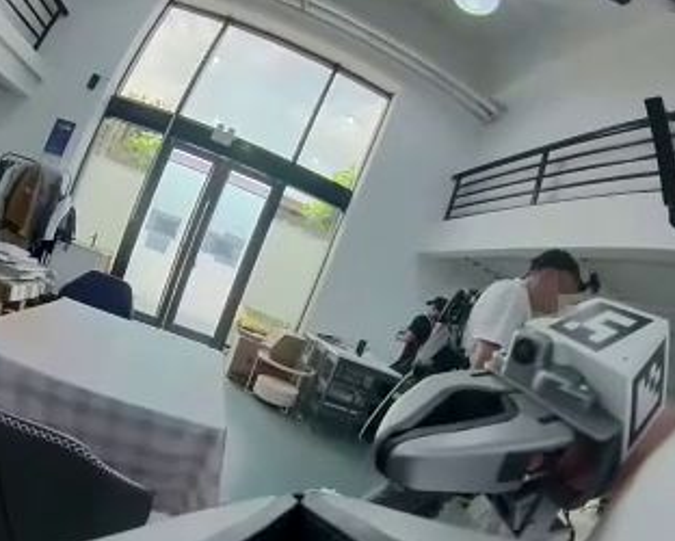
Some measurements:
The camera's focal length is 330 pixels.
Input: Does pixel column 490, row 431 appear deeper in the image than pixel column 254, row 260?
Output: Nope
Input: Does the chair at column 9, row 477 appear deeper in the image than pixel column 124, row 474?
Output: Nope
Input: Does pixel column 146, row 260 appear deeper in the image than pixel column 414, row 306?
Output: Nope
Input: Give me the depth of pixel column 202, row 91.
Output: 3.99 m
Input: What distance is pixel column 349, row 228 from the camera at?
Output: 4.33 m
